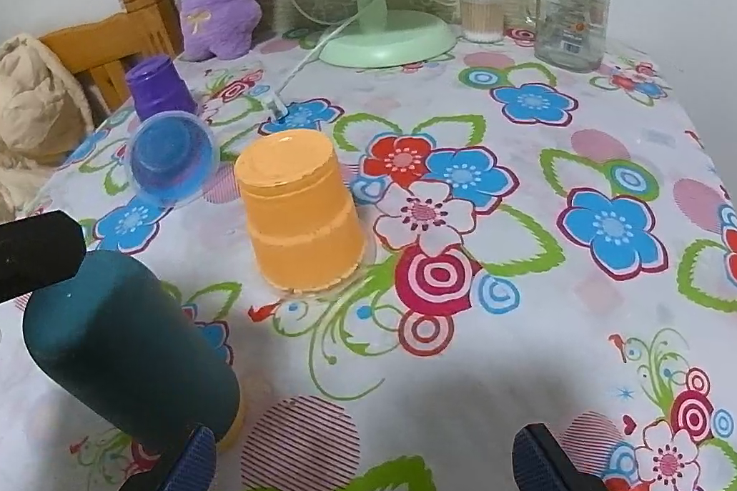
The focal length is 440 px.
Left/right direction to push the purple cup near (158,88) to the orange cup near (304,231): right.
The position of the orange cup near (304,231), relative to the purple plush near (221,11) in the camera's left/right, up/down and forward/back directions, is 16 cm right, 37 cm down and 25 cm back.
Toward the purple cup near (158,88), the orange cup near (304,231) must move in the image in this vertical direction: up.
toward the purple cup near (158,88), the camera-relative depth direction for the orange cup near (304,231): farther
